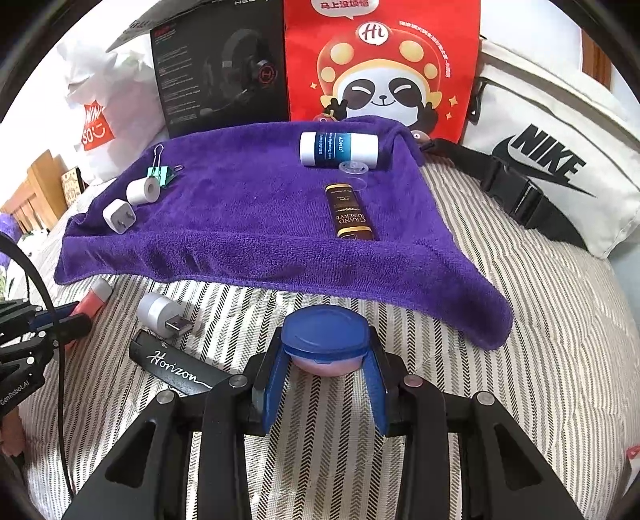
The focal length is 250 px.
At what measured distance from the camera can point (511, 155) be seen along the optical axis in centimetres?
20.5

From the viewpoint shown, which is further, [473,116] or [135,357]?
[473,116]

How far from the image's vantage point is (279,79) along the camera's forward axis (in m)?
0.237

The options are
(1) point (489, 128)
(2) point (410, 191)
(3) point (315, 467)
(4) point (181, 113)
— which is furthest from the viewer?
(4) point (181, 113)

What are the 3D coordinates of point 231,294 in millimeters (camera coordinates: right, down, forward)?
(-58, 14, 144)

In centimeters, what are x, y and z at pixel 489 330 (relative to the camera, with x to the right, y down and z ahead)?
(8.9, 3.2, 10.9)

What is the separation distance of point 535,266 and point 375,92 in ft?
0.816

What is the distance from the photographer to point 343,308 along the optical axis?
110 mm

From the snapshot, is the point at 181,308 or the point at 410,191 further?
the point at 410,191

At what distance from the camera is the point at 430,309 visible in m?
0.127

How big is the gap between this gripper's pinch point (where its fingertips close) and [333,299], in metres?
0.024

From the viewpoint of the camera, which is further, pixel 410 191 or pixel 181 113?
pixel 181 113

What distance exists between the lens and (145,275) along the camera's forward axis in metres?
0.148

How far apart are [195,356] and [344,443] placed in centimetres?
9.1

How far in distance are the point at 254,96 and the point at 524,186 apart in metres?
0.338

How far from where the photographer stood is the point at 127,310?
0.134 m

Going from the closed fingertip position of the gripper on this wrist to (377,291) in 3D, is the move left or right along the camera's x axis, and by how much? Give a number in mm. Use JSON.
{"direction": "right", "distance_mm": 27}

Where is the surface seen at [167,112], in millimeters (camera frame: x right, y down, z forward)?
(-246, -249, 263)

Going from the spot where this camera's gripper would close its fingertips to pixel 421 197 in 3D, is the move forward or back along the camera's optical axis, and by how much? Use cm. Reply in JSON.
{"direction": "forward", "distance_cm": 2.1}

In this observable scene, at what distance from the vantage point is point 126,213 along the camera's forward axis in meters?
0.179

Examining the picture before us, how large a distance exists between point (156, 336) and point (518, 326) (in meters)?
0.232

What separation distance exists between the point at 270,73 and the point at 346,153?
16.8cm

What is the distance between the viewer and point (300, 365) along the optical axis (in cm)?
10.0

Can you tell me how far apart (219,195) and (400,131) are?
194 millimetres

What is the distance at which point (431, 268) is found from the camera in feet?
0.371

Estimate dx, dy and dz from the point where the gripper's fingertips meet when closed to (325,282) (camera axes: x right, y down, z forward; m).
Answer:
(-0.001, -0.031, 0.003)

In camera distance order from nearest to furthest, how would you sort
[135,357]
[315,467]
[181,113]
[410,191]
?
[315,467]
[135,357]
[410,191]
[181,113]
